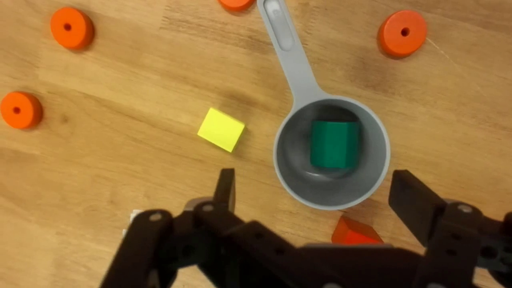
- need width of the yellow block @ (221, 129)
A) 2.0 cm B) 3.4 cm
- B
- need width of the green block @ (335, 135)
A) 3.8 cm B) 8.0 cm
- A
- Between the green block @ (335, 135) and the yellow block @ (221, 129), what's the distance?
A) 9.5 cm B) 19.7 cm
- A
